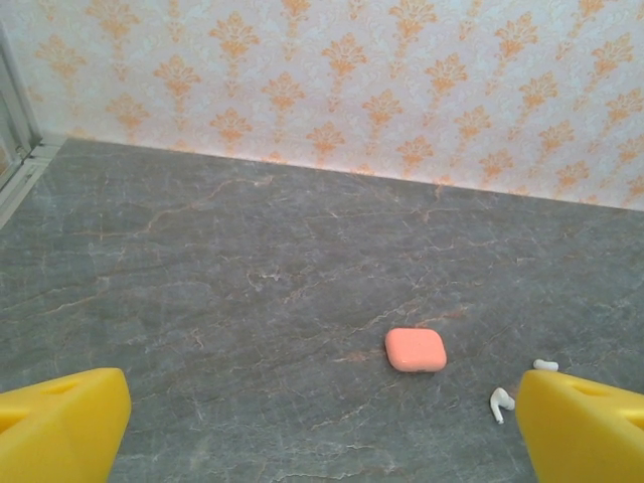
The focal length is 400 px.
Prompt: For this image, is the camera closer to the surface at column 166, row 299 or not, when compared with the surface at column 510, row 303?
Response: yes

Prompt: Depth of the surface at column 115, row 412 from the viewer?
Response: 8.8 cm

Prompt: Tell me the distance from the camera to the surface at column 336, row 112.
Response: 57.1 cm

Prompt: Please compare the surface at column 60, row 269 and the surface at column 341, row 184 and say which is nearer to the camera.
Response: the surface at column 60, row 269

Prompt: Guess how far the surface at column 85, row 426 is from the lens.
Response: 7.7 cm

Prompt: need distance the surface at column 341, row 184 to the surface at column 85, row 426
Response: 53.1 cm

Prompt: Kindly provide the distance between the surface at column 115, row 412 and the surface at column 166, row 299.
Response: 33.1 cm

